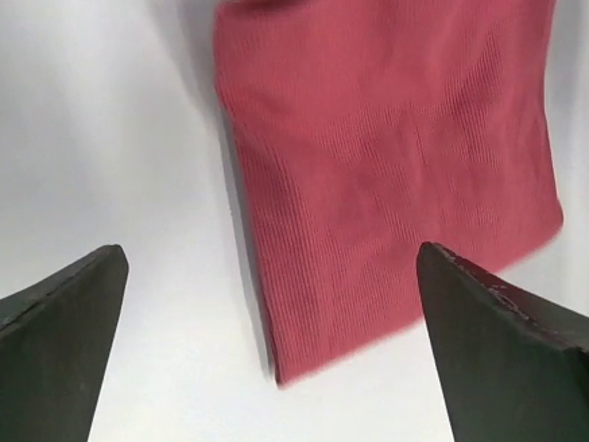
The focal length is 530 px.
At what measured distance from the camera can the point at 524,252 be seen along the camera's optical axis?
0.981ft

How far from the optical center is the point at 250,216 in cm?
21.3

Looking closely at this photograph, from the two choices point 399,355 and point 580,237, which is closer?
point 399,355

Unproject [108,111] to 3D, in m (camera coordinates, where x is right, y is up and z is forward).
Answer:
(-0.062, 0.037, 0.171)

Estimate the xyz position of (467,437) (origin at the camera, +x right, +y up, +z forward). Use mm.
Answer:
(37, -47, 119)

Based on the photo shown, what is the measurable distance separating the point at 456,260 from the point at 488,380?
0.108ft

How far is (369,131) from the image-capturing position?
0.224m

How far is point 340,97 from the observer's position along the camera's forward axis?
0.212m

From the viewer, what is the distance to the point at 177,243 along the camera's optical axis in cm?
19.7

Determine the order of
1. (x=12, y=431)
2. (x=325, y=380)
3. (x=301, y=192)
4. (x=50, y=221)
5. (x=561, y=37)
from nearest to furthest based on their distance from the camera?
(x=12, y=431), (x=50, y=221), (x=301, y=192), (x=325, y=380), (x=561, y=37)

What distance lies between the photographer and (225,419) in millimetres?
225

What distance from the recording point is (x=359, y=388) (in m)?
0.268

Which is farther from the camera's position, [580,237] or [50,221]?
[580,237]

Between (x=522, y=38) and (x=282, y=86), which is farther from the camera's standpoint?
(x=522, y=38)

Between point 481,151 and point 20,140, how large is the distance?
0.677 ft

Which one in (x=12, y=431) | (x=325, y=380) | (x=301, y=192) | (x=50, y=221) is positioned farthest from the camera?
(x=325, y=380)

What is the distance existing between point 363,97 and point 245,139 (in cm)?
5.5

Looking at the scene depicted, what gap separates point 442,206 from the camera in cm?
25.6

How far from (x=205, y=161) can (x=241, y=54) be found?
41 mm

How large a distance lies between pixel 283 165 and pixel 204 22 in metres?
0.060

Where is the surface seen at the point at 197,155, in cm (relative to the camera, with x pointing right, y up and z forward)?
(-3.6, 2.5, 19.5)

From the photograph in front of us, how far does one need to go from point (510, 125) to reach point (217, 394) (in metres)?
0.191

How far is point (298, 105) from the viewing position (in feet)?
0.668
